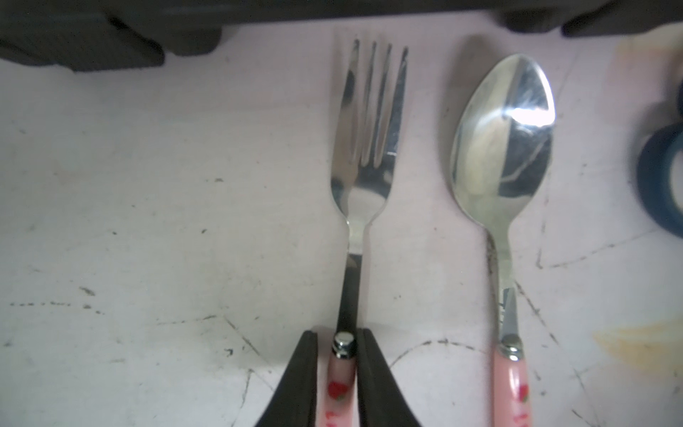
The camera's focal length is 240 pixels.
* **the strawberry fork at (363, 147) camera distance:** 85 mm
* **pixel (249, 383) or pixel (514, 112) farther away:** Pixel (249, 383)
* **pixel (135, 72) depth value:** 81 mm
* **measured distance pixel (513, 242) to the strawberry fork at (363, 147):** 68 mm
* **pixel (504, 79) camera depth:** 75 mm
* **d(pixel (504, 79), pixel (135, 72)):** 121 mm
